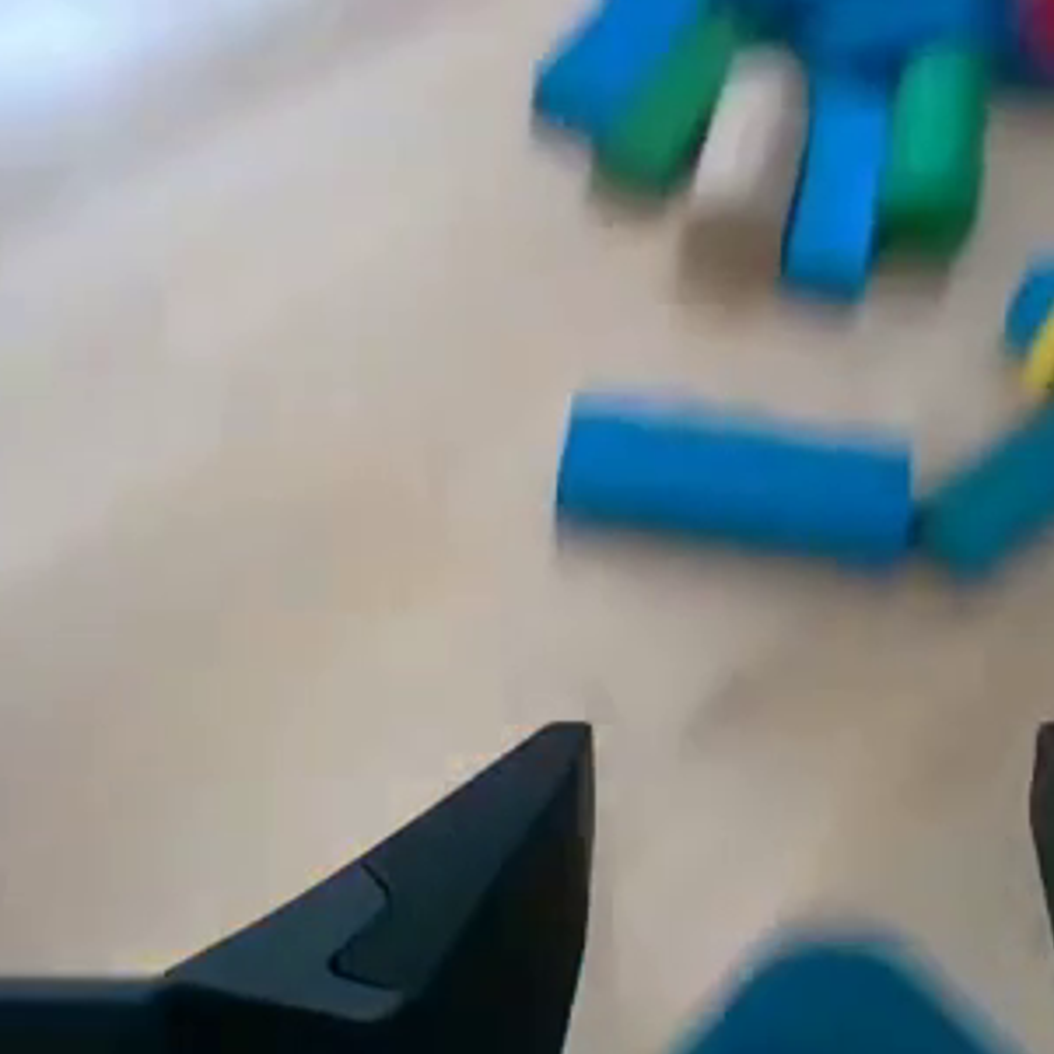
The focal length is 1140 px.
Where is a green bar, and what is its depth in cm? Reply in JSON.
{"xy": [929, 190], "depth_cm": 33.4}
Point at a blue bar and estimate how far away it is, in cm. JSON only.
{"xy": [705, 470], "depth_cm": 29.2}
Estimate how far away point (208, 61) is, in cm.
35.9
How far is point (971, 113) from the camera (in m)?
0.35
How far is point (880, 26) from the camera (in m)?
0.36
